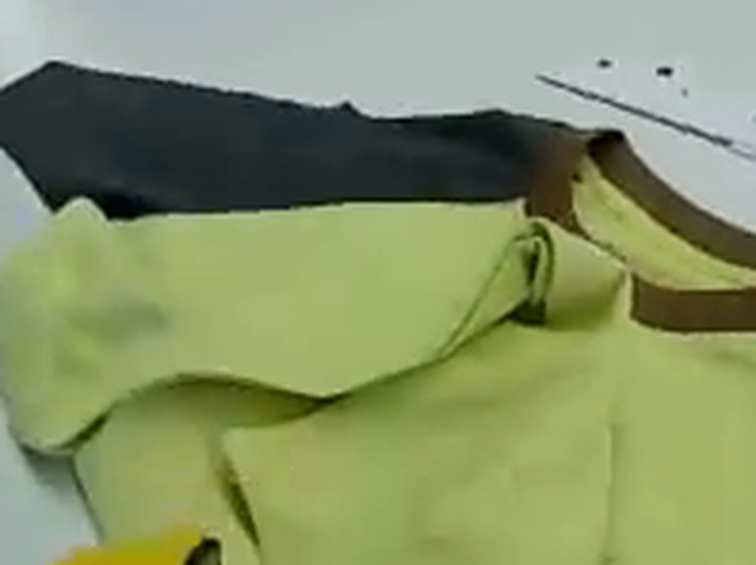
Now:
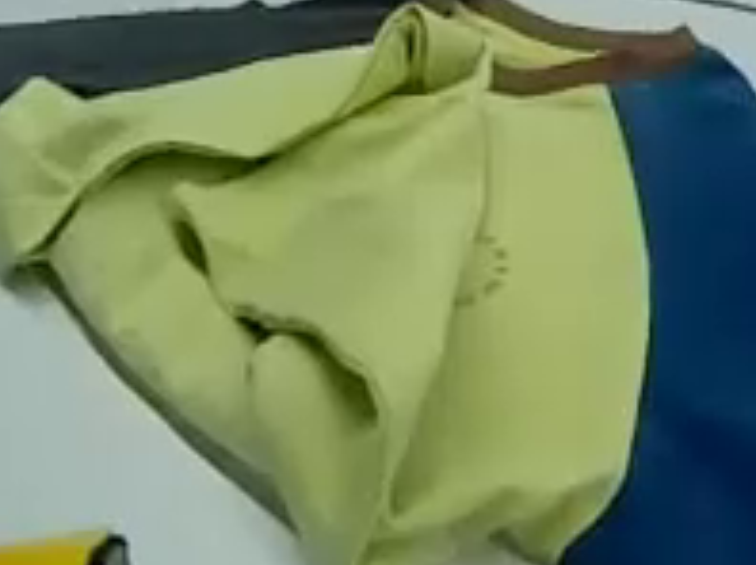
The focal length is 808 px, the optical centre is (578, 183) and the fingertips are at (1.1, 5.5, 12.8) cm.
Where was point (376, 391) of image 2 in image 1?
out of view
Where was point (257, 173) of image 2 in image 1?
[332, 412]
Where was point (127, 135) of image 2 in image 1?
[171, 337]
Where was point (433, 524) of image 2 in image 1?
out of view
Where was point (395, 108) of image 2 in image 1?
[507, 348]
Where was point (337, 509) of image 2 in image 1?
out of view
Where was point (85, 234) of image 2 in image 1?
[116, 449]
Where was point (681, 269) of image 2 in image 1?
out of view
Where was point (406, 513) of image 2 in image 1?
out of view
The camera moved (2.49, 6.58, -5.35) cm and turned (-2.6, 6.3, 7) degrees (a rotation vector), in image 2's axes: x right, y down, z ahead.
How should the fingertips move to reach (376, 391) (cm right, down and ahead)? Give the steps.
Same point in image 1: out of view, so can't triangulate
Estimated depth ≈ 13.9 cm
Right of the camera ≈ -3.7 cm
Down from the camera ≈ 3.7 cm
Offset = (right, down, depth) − fingertips = (-3.7, 3.7, 13.9) − (1.1, 5.5, 12.8) = (-4.8, -1.8, 1.1) cm
If I closed now, would that point be between the fingertips? maybe
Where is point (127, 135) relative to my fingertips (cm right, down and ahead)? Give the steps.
Same point in image 1: (171, 337)
Lens distortion: too large to triangulate
Estimated depth ≈ 24.3 cm
Right of the camera ≈ -15.3 cm
Down from the camera ≈ -1.7 cm
Offset = (right, down, depth) − fingertips = (-15.3, -1.7, 24.3) − (1.1, 5.5, 12.8) = (-16.4, -7.2, 11.5) cm
If I closed now, would that point be between the fingertips? no
